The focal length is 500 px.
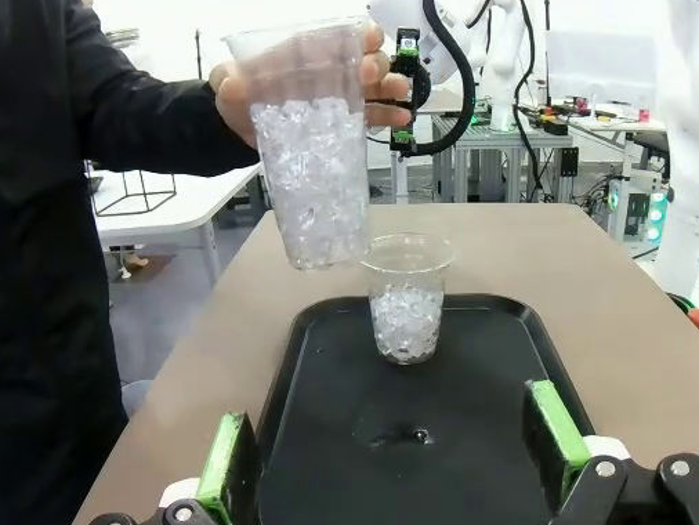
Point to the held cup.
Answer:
[308,144]

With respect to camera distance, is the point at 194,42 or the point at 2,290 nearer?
the point at 2,290

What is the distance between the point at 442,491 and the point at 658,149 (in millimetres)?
3279

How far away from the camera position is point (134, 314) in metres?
2.483

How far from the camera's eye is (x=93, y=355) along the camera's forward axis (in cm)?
47.7

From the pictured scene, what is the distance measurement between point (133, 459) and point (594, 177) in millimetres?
2773

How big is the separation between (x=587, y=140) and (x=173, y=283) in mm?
2482

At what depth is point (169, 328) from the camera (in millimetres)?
2330

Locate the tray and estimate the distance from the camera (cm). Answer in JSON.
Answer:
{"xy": [485, 470], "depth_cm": 34.3}

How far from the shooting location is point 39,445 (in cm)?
39.7

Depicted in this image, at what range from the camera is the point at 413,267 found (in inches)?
18.60

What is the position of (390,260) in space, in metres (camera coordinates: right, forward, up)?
(0.038, 0.473, 0.002)

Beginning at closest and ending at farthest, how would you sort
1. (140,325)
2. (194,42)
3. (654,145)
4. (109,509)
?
(109,509), (140,325), (654,145), (194,42)

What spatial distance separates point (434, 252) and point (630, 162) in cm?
234.0

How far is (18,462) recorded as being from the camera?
1.224 feet

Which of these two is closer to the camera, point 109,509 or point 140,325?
point 109,509

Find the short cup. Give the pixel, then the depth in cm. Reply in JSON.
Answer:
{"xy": [405, 301], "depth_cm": 43.1}

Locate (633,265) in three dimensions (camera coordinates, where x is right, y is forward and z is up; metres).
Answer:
(0.403, 0.634, -0.006)

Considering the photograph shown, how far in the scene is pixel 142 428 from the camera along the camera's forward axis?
40.7 centimetres

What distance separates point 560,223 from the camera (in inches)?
31.58
